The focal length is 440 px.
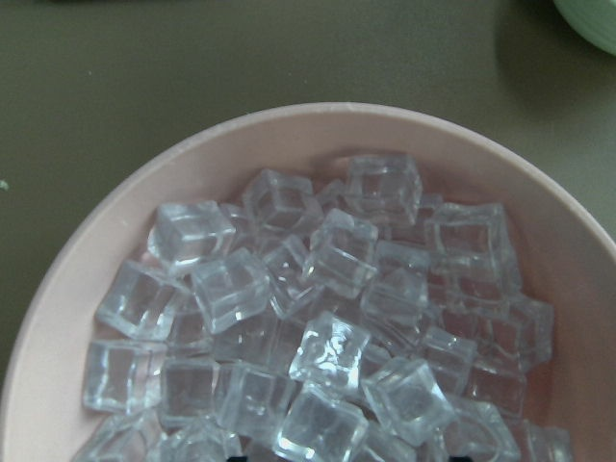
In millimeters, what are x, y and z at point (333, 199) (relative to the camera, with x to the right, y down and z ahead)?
(9, -12, 173)

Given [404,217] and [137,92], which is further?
[137,92]

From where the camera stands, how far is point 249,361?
6.67 inches

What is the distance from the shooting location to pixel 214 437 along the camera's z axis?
0.161 meters

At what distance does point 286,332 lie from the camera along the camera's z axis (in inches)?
6.75

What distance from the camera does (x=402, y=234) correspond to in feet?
0.558

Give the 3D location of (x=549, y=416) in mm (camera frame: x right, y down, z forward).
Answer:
(93, 72, 171)

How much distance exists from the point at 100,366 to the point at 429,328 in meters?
0.122

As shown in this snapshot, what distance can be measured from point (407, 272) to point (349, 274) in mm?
22

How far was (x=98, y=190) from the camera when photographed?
0.246 metres

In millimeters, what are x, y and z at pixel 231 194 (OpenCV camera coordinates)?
(-30, -13, 171)

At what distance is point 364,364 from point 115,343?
0.093 meters

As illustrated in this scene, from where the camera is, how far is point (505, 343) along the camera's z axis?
167mm

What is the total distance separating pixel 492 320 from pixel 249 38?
0.197m

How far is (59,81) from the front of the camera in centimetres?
25.7

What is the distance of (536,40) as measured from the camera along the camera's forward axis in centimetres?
24.5

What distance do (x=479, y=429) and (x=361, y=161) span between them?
0.106 metres

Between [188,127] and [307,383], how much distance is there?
0.515ft

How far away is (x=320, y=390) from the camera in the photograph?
16.2cm

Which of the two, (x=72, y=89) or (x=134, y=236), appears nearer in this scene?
(x=134, y=236)

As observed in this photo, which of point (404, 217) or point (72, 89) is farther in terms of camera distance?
point (72, 89)
